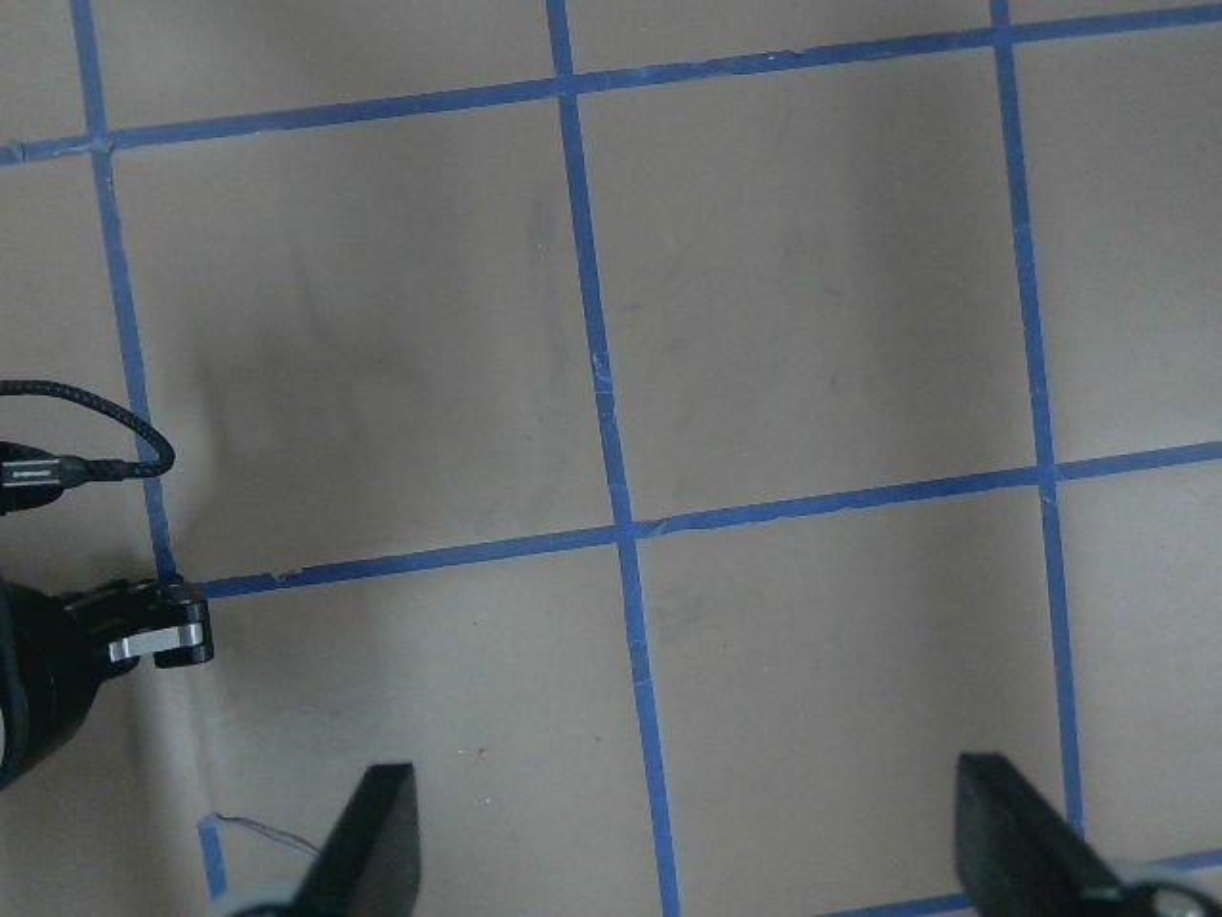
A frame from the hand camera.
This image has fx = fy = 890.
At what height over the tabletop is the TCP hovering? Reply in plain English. I'd estimate 33 cm.
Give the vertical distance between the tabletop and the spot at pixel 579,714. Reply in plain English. It's 0 cm up.
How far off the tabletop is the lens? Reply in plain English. The camera is at 48 cm.
